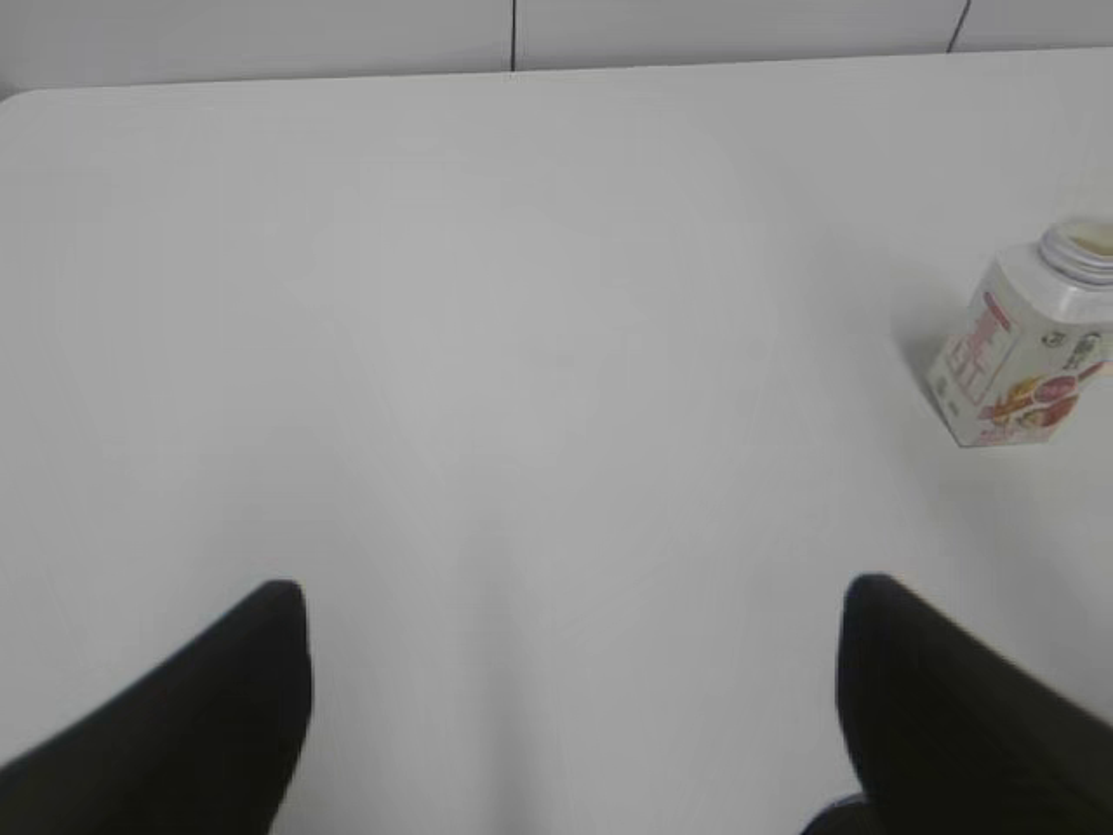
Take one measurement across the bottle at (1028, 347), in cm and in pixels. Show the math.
True size: about 12.3 cm
Edge pixels: (971, 446), (1101, 222)
Size in the image = sqrt((1101 - 971)^2 + (446 - 222)^2) = 259 px
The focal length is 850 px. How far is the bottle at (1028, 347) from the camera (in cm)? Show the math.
Depth = focal length * true size / size in the image = 850 * 12.3 / 259 = 40.4 cm
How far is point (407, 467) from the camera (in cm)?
43.0
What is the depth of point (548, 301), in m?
0.52
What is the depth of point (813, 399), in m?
0.47
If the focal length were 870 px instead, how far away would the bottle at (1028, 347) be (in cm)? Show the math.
Depth = focal length * true size / size in the image = 870 * 12.3 / 259 = 41.3 cm
